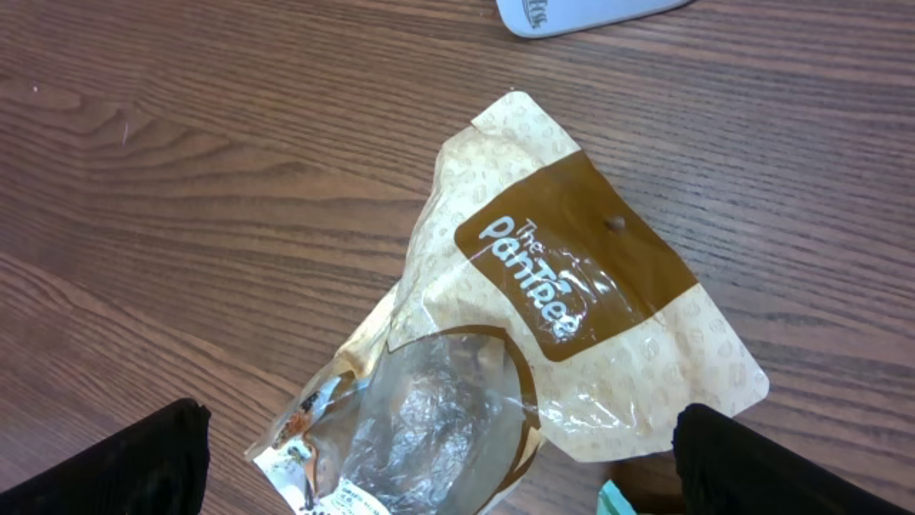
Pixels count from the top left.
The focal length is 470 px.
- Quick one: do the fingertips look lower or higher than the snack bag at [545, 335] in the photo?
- In the photo, the fingertips appear lower than the snack bag at [545, 335].
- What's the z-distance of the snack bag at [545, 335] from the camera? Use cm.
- About 17.4 cm.
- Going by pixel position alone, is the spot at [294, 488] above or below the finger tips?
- In the picture, the spot at [294, 488] is below the finger tips.
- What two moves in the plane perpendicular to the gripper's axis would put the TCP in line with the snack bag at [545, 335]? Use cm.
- Go 3.4 cm to the right and 2.8 cm down.
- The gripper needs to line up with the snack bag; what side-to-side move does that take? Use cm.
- 3.4 cm to the right, roughly.
